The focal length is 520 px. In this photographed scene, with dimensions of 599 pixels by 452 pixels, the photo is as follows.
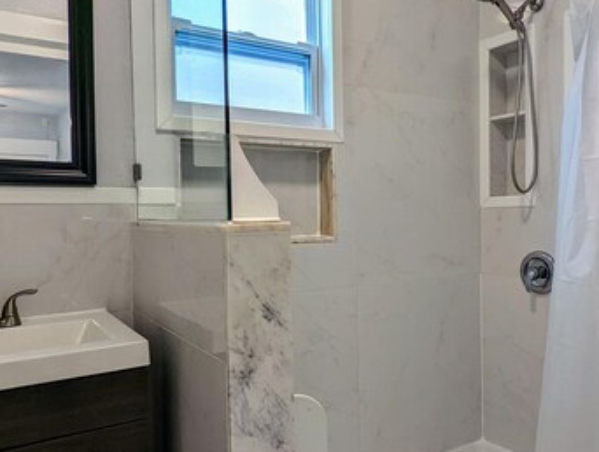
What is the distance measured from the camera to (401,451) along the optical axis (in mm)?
2188

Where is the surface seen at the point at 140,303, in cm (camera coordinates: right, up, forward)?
(-47, -24, 160)

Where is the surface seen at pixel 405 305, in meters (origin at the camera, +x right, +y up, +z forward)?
(0.46, -0.35, 2.20)

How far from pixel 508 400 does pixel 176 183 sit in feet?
5.86

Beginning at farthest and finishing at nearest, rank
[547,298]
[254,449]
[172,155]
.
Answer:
[547,298] > [172,155] > [254,449]

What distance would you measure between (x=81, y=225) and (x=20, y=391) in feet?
2.08

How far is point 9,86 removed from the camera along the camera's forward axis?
154 cm

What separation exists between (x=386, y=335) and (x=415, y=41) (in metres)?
1.27

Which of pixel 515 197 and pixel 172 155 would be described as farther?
pixel 515 197

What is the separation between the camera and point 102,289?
1.65 meters

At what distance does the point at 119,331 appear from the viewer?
1.37 m

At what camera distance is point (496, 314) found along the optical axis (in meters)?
2.33

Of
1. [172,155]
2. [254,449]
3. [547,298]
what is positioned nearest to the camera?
[254,449]

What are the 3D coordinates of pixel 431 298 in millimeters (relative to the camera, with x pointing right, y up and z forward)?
(595, -325, 2263)

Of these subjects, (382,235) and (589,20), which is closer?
(589,20)

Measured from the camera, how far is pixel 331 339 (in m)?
2.03

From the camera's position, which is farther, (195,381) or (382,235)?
(382,235)

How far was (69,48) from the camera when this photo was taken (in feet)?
5.24

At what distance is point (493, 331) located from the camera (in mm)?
2349

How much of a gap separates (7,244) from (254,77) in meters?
1.02

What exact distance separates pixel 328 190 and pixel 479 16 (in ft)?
3.82

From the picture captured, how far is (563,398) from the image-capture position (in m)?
1.61

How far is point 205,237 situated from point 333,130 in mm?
1076
